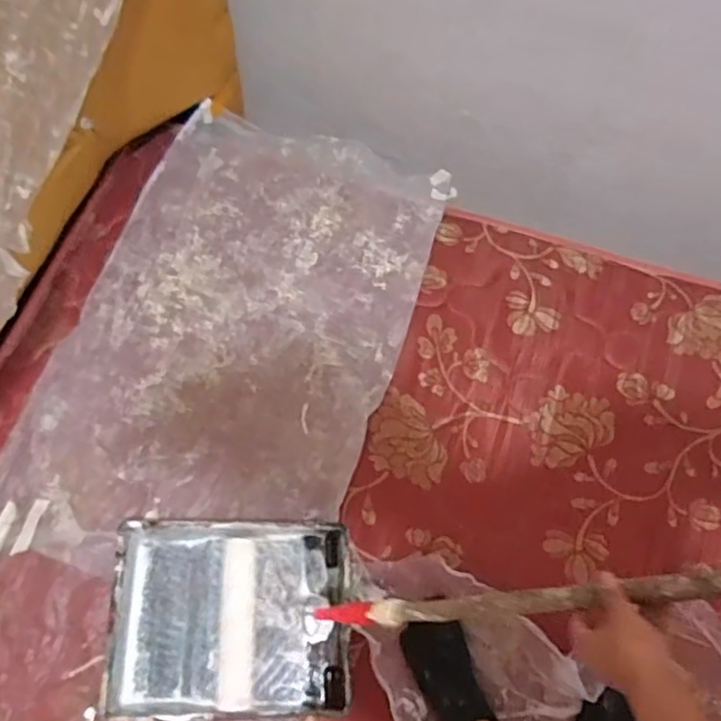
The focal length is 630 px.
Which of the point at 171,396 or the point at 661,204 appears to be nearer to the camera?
the point at 171,396

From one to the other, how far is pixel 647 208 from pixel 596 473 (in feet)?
2.186

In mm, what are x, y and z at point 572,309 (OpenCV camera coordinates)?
(392, -90, 1179)

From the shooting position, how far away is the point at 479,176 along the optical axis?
144.6 centimetres

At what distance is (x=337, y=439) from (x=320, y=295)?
27.8 centimetres

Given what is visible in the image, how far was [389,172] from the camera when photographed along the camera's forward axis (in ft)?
4.245

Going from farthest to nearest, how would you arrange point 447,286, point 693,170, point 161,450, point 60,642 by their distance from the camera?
point 693,170 → point 447,286 → point 161,450 → point 60,642

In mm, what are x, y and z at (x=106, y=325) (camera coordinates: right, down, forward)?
(-455, -60, 1111)

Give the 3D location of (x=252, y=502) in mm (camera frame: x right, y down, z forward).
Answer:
(-179, 237, 1016)

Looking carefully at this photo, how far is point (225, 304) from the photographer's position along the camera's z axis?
1123 millimetres

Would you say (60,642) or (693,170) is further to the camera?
(693,170)

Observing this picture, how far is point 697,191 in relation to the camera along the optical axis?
135.7cm

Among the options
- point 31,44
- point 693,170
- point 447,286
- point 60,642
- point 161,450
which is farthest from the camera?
point 693,170

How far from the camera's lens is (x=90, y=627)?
91.4 centimetres

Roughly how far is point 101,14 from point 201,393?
1.838 ft

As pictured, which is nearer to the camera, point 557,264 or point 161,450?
point 161,450

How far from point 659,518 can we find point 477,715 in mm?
437

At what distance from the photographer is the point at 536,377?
1129mm

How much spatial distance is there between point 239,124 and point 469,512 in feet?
2.935

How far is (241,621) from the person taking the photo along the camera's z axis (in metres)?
0.928

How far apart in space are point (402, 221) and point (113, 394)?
2.044ft

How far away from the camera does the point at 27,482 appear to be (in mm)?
989

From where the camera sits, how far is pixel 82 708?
2.839 feet
